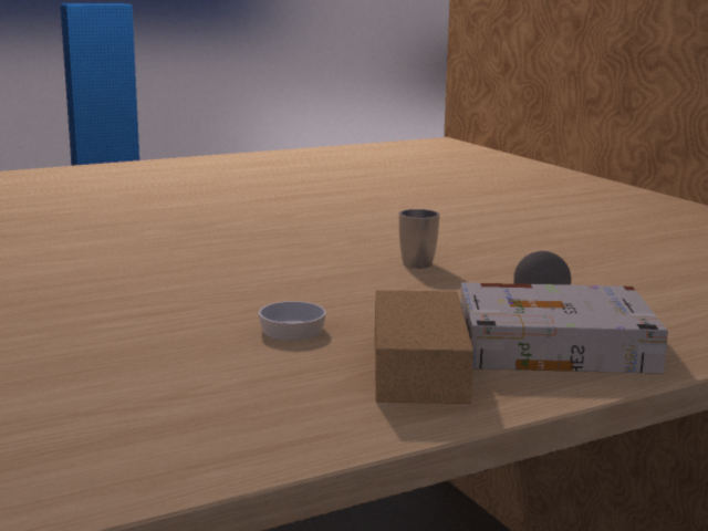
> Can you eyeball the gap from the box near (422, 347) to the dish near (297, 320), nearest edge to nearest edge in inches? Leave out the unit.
2
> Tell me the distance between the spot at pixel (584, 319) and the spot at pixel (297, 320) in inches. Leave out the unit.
10
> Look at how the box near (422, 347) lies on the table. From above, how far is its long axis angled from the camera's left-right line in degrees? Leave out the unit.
89
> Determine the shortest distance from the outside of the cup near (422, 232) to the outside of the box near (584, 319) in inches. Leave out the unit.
7
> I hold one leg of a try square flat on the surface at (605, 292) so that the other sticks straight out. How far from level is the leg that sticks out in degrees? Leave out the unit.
90
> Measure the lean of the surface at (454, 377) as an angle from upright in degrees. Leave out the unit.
0
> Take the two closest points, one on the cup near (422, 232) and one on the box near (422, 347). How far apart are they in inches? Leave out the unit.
8
